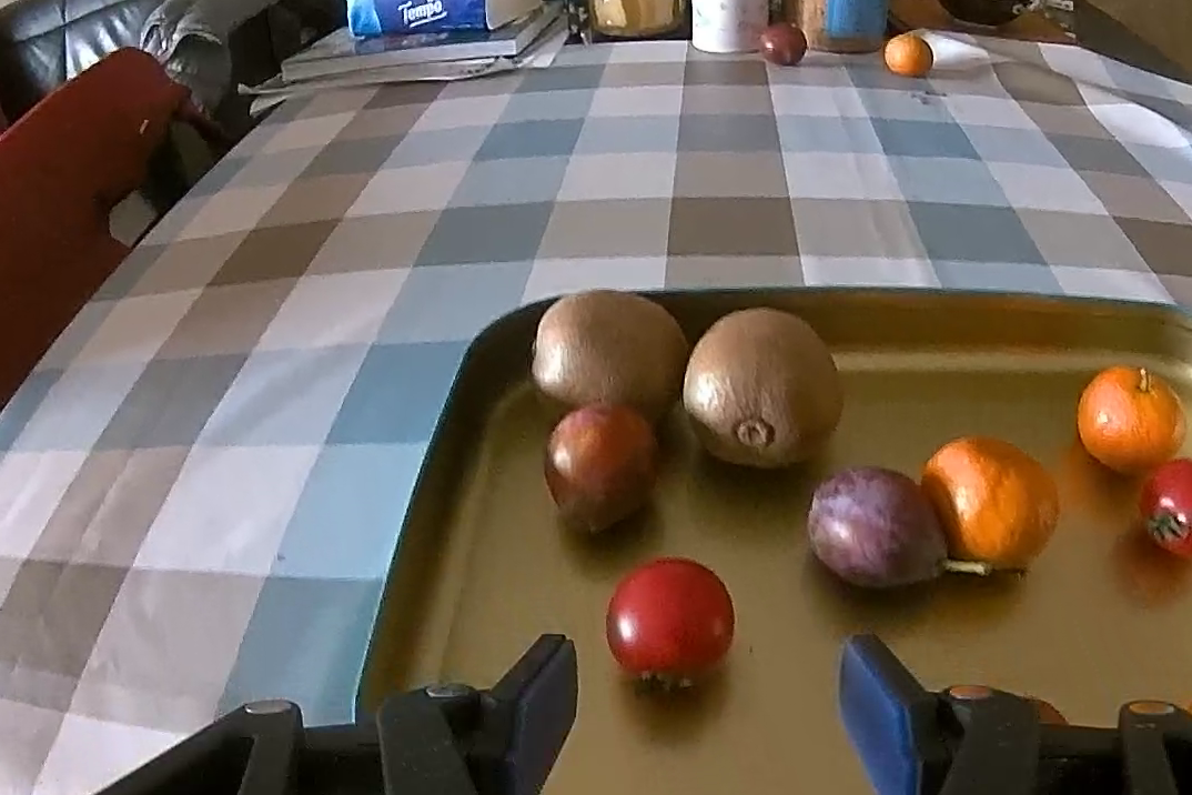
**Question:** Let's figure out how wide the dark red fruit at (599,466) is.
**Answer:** 3.5 centimeters

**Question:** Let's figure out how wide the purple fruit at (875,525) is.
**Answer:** 4.0 centimeters

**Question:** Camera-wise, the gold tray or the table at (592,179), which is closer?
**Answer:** the gold tray

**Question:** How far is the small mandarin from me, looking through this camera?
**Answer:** 58.1 centimeters

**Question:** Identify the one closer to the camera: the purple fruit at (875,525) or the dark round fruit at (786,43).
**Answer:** the purple fruit

